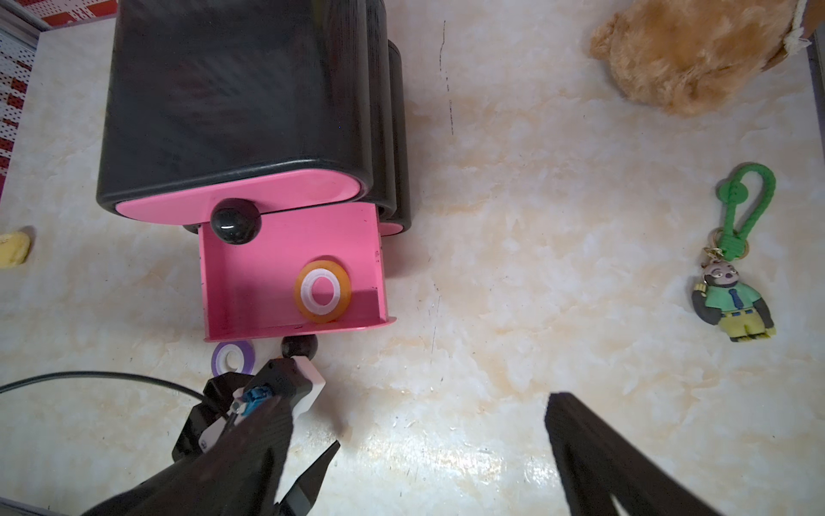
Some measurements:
Operator: Measure how far the glossy black knob seen at x=236, y=216 is from the gripper's fingertips.
Robot: 17.6 cm.
